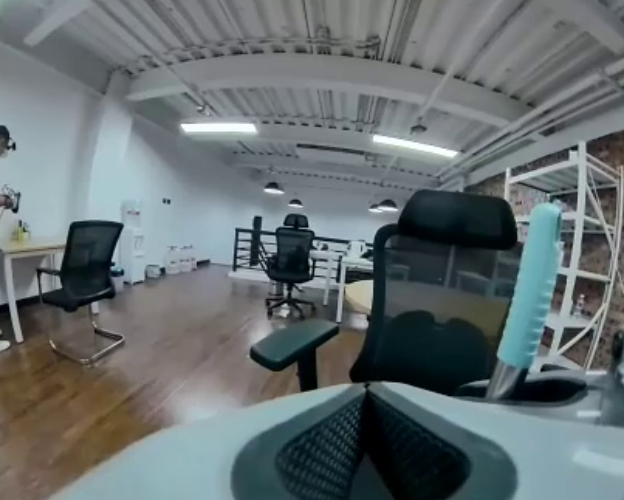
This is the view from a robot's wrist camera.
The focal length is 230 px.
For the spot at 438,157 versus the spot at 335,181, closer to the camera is the spot at 438,157.
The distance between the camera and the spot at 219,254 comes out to 5.80 m.
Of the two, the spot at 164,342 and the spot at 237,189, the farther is the spot at 237,189.
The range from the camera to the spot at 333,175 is 5.29 m.
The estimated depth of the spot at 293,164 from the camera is 5.44 m.
